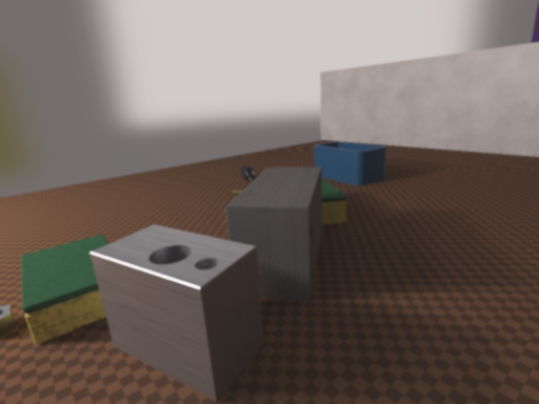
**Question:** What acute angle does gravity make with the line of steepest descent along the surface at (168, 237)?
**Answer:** 90°

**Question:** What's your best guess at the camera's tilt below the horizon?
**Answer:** 18°

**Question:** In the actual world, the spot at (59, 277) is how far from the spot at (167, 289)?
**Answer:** 149 mm

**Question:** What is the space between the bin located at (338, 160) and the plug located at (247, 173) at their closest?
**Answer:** 130 mm

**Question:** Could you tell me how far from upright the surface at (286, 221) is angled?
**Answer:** 0°

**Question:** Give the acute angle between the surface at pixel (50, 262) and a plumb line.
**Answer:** 90°

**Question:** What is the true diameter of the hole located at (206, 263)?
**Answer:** 14 mm

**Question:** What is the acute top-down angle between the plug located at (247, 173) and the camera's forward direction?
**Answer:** 14°

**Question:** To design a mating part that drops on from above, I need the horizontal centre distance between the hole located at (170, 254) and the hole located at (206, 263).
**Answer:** 29 mm

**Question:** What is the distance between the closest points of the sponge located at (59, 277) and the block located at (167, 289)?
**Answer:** 26 mm

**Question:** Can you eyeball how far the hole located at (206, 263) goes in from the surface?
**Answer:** 5 mm

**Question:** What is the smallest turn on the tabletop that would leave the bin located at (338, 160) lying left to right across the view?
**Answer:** 58°

